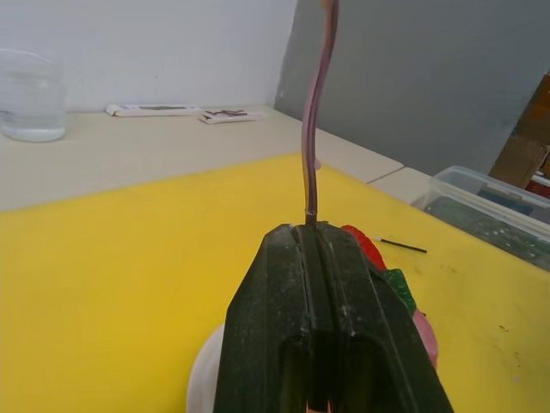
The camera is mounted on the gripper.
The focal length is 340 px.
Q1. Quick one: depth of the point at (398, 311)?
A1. ~6.2 cm.

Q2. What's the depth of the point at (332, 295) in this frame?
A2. ~6.2 cm.

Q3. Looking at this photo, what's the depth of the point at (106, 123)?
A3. ~53.1 cm.

